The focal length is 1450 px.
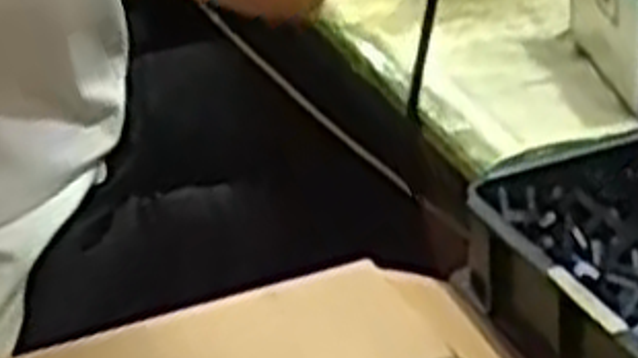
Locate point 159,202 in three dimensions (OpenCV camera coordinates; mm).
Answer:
(-120, 18, 1091)

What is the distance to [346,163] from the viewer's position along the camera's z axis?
113.6 centimetres

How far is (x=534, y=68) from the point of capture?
2.868 feet

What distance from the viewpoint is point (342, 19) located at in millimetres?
1006

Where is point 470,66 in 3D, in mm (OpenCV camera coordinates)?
(92, -69, 886)

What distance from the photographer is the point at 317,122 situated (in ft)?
3.70

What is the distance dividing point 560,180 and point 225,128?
1.547ft

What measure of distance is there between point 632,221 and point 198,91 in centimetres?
50.6

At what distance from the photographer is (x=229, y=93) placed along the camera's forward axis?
3.595 ft

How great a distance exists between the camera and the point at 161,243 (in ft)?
3.59

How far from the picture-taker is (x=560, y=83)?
856 millimetres

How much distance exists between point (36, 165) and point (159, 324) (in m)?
0.28

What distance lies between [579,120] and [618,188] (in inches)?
6.33

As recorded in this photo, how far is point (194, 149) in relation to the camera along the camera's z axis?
1093 millimetres

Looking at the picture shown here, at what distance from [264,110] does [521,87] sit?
0.955ft

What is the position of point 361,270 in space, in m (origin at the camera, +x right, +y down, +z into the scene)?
(0.022, 0.049, 0.777)

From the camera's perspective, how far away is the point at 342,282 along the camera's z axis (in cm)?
77.9
